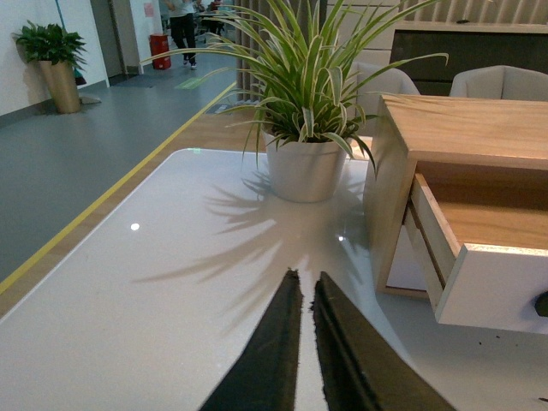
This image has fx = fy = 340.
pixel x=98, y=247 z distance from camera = 22 inches
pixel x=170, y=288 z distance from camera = 19 inches
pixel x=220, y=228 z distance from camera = 24 inches
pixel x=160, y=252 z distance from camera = 21 inches
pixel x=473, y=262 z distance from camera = 9 inches
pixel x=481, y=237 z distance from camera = 14 inches
